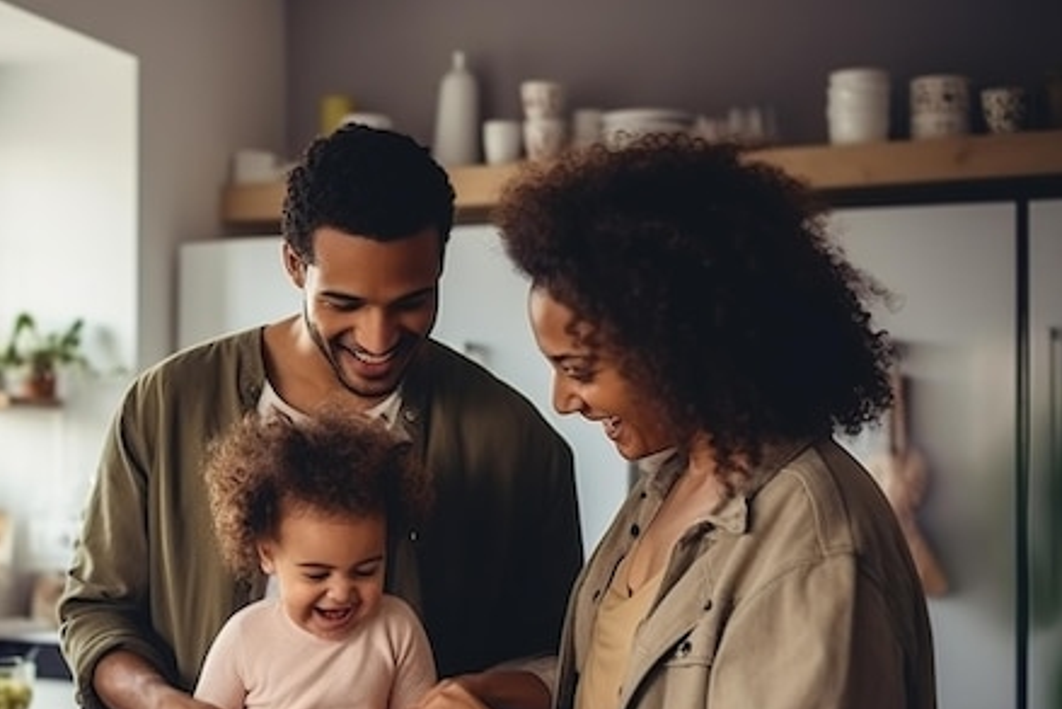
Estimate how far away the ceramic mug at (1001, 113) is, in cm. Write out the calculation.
Opposite edges: (980, 107), (1028, 107)
Actual size: about 9.9 cm
Size in pixels = 1028 - 980 = 48 px
Focal length: about 1640 px
Depth = focal length * actual size / size in pixels = 1640 * 9.9 / 48 = 338.2 cm
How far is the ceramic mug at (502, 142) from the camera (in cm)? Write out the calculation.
Opposite edges: (501, 119), (501, 165)
Actual size: about 11.0 cm
Size in pixels = 165 - 119 = 46 px
Depth = focal length * actual size / size in pixels = 1640 * 11.0 / 46 = 392.2 cm
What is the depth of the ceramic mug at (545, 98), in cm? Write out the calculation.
Opposite edges: (520, 101), (566, 101)
Actual size: about 10.7 cm
Size in pixels = 566 - 520 = 46 px
Depth = focal length * actual size / size in pixels = 1640 * 10.7 / 46 = 381.5 cm
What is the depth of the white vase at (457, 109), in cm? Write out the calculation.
Opposite edges: (460, 49), (455, 167)
Actual size: about 28.7 cm
Size in pixels = sqrt((460 - 455)^2 + (167 - 49)^2) = 118 px
Depth = focal length * actual size / size in pixels = 1640 * 28.7 / 118 = 398.9 cm
